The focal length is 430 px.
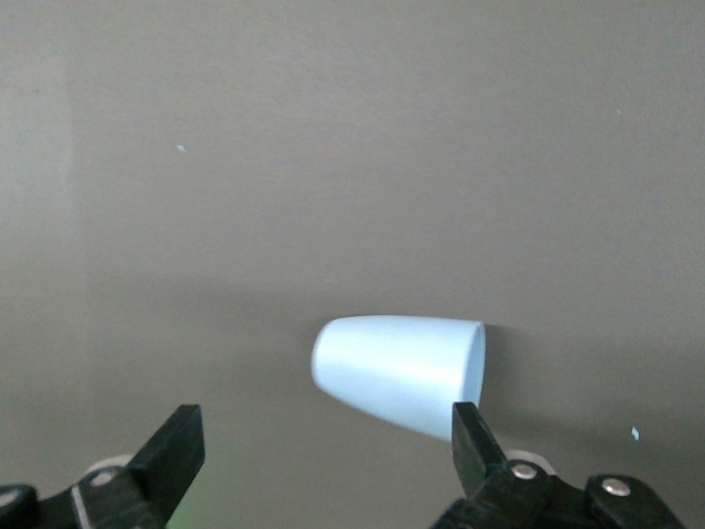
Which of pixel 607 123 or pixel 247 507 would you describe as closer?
pixel 607 123

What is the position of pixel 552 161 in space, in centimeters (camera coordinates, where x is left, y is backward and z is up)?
(-12.6, -27.2, 6.9)

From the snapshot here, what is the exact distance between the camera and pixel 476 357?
0.959ft

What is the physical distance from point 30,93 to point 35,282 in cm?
20.1

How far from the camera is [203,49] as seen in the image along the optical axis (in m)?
0.353

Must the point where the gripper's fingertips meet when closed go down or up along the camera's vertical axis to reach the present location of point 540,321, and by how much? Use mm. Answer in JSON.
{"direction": "up", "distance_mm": 27}

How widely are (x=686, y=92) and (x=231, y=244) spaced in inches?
13.10

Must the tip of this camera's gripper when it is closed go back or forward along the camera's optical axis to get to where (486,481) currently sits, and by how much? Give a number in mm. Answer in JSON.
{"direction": "back", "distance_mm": 55}

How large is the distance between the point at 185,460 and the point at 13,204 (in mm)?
483

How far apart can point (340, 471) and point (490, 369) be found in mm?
160

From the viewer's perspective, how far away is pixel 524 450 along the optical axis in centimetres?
30.5

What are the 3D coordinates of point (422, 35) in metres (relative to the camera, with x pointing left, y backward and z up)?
(-0.045, -0.289, 0.159)

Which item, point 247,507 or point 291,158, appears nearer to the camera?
point 291,158

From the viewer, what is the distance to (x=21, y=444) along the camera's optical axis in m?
0.531

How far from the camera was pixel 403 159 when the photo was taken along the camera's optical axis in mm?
306

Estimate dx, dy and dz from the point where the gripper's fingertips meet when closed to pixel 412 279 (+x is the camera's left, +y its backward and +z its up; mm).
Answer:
(-52, -152, 55)

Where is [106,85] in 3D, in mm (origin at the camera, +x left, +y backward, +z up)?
(234, -396, 172)

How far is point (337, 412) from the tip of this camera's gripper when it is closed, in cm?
20.1

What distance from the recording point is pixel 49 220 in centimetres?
45.1

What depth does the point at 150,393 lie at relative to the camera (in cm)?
43.4

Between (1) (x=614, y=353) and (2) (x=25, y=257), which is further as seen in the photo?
(2) (x=25, y=257)

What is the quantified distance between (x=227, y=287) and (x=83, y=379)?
0.234 m

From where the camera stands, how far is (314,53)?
319mm

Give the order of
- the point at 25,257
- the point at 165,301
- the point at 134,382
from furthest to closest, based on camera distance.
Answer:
the point at 25,257 > the point at 134,382 > the point at 165,301

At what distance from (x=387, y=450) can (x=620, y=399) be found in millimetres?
174

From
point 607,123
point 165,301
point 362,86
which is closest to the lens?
point 607,123

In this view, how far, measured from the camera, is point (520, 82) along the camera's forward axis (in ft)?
0.892
